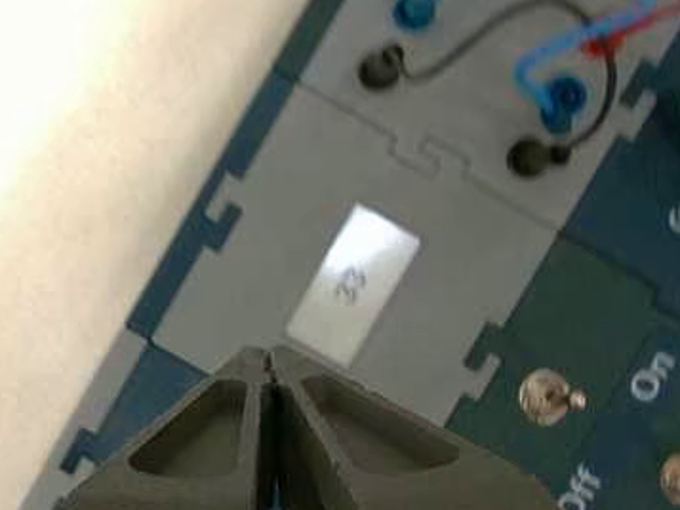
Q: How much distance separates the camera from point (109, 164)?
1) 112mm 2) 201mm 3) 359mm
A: 3
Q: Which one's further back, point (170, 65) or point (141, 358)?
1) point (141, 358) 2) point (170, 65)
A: 2
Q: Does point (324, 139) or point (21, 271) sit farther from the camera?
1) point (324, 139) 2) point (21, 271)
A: 2
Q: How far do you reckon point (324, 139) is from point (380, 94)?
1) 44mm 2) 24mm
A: 2
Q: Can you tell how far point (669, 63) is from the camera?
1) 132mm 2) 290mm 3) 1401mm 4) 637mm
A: 2
